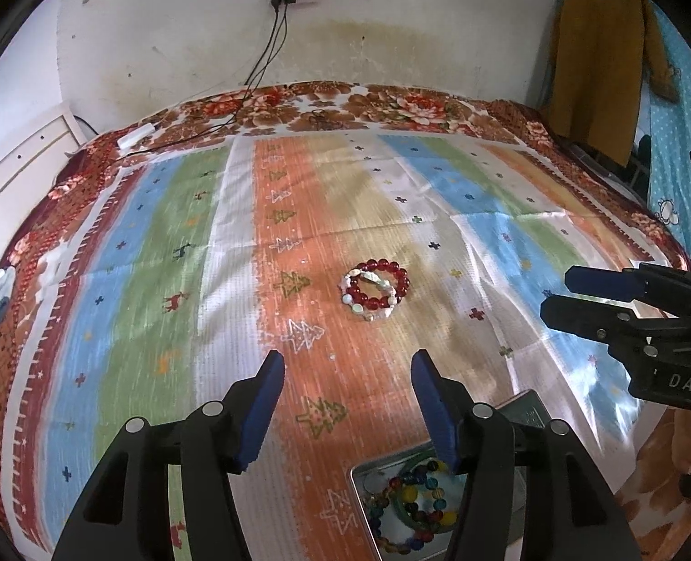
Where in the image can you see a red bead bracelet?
(380,283)

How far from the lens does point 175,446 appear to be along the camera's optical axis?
2.35 inches

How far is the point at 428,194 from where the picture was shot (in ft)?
1.51

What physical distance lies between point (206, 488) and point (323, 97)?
1.01m

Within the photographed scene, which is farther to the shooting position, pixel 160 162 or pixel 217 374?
pixel 160 162

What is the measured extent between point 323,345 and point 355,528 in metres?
0.17

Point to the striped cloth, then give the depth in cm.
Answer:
[152, 269], 30.8 cm

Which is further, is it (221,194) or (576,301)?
(221,194)

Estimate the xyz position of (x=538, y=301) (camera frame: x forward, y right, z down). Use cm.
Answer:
(30.8, 25.8, 2.7)

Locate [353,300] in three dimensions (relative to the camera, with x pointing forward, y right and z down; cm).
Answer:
(29.4, 0.8, 2.1)

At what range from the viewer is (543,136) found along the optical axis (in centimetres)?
82.4

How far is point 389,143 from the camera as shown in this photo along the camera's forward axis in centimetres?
63.4

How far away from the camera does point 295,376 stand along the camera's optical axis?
233 mm

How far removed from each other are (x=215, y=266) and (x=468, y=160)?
2.069 feet

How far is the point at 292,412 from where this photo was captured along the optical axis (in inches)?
8.22

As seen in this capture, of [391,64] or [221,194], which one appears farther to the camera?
[391,64]

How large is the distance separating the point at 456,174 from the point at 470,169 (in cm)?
7.0

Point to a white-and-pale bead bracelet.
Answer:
[364, 300]

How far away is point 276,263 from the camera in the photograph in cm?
32.8

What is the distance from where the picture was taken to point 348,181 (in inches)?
18.63
